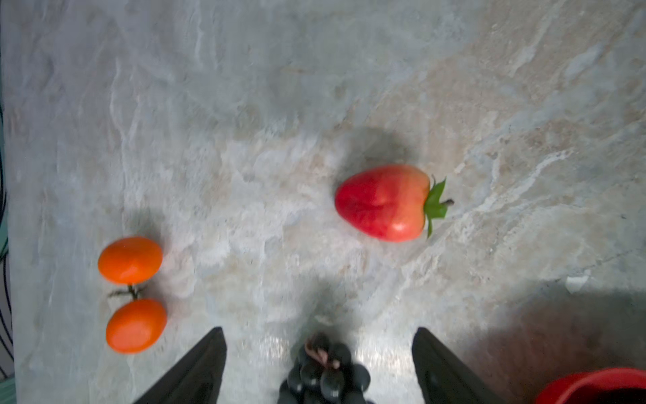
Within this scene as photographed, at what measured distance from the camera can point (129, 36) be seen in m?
0.223

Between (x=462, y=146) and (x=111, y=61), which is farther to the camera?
(x=111, y=61)

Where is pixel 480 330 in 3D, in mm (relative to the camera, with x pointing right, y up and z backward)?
(153, -110, -214)

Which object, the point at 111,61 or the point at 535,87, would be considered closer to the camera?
the point at 535,87

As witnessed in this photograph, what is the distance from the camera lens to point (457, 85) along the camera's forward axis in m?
0.204

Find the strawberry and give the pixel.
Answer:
(382,203)

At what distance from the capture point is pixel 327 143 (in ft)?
0.706

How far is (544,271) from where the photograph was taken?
0.679 feet

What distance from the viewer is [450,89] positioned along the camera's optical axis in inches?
8.04

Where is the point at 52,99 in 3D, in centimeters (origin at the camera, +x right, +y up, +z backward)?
(-27.7, 10.4, -23.5)

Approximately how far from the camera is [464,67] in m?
0.202

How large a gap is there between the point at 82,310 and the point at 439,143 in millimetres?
390

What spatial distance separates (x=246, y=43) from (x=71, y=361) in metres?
0.357

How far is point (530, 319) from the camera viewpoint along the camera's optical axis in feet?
0.687

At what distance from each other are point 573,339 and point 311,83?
327 millimetres

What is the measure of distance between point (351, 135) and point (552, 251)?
0.208 meters

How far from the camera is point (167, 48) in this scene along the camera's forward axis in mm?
221
